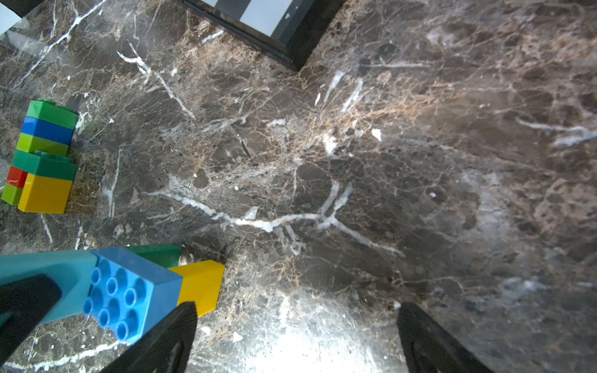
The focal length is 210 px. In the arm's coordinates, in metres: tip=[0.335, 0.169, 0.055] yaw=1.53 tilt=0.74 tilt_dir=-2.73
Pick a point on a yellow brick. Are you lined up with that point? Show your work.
Yellow brick: at (202, 275)
Spot straight below the gripper: (321, 288)
Gap right in the image ≈ -0.077 m
Gap up in the image ≈ 0.005 m
Image right, in the arm's axes = (cos(yaw), sin(yaw)) = (cos(1.53), sin(1.53)) = (0.041, 0.999)
Image up, in the arm's axes = (-sin(yaw), cos(yaw)) = (-0.999, 0.041)
Move = gap right · image right + gap up · image up = -0.077 · (0.041, 0.999) + 0.005 · (-0.999, 0.041) = (-0.008, -0.077) m
Goal = tip + move = (0.335, 0.169) + (-0.008, -0.077) = (0.327, 0.092) m
Length of the move = √((-0.008)² + (-0.077)²) = 0.077 m
Lined up (within 0.02 m)? 0.077 ≥ 0.02, so no
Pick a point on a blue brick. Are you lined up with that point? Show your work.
Blue brick: at (135, 289)
Spot straight below the gripper: (321, 288)
Gap right in the image ≈ -0.085 m
Gap up in the image ≈ 0.004 m
Image right, in the arm's axes = (cos(yaw), sin(yaw)) = (cos(1.53), sin(1.53)) = (0.041, 0.999)
Image up, in the arm's axes = (-sin(yaw), cos(yaw)) = (-0.999, 0.041)
Move = gap right · image right + gap up · image up = -0.085 · (0.041, 0.999) + 0.004 · (-0.999, 0.041) = (-0.007, -0.085) m
Goal = tip + move = (0.335, 0.169) + (-0.007, -0.085) = (0.328, 0.084) m
Length of the move = √((-0.007)² + (-0.085)²) = 0.085 m
Lined up (within 0.02 m)? 0.085 ≥ 0.02, so no
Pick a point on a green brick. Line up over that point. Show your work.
Green brick: at (67, 119)
Spot straight below the gripper: (321, 288)
Gap right in the image ≈ -0.321 m
Gap up in the image ≈ 0.160 m
Image right, in the arm's axes = (cos(yaw), sin(yaw)) = (cos(1.53), sin(1.53)) = (0.041, 0.999)
Image up, in the arm's axes = (-sin(yaw), cos(yaw)) = (-0.999, 0.041)
Move = gap right · image right + gap up · image up = -0.321 · (0.041, 0.999) + 0.160 · (-0.999, 0.041) = (-0.173, -0.314) m
Goal = tip + move = (0.335, 0.169) + (-0.173, -0.314) = (0.162, -0.145) m
Length of the move = √((-0.173)² + (-0.314)²) = 0.359 m
Lined up already (within 0.02 m)? 0.359 ≥ 0.02, so no
